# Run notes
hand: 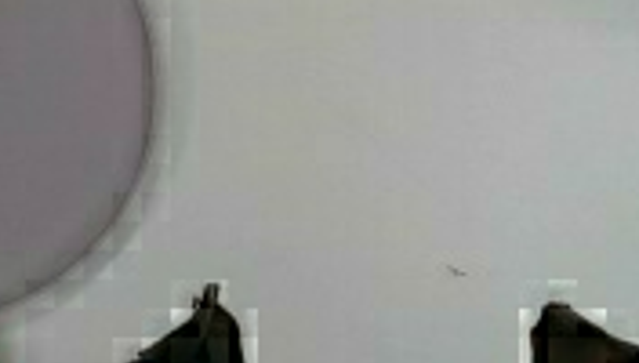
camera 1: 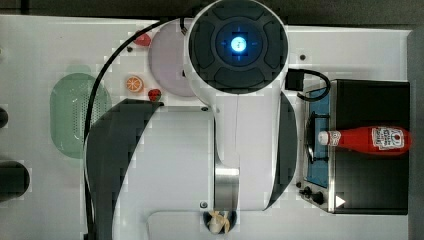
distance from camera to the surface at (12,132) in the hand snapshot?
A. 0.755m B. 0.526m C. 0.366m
B
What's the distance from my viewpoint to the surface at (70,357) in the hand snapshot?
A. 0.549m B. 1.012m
A
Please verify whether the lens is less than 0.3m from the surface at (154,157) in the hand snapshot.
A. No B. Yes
A
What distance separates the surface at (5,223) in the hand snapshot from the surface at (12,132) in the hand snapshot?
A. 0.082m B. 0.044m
B
